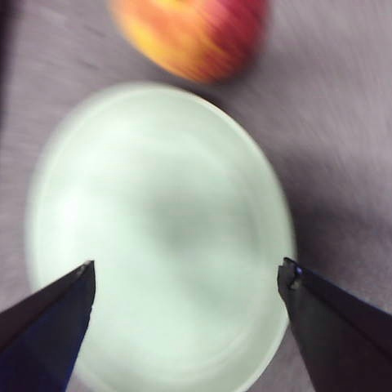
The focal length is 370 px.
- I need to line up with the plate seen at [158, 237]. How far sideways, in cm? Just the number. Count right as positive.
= -2.0
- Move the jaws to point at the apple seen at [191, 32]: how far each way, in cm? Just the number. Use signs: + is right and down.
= 0.2, -8.2
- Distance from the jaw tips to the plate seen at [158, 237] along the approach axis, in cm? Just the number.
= 10.5
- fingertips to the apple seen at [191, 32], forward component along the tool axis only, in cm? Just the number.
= 6.8
